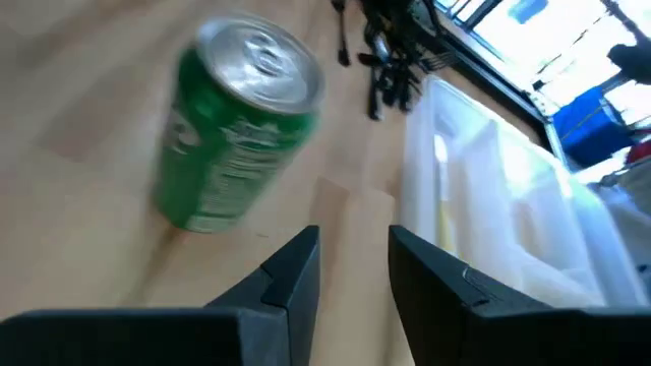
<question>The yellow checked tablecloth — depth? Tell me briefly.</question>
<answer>This image doesn't seem to have a yellow checked tablecloth in it.</answer>
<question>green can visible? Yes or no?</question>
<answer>yes</answer>
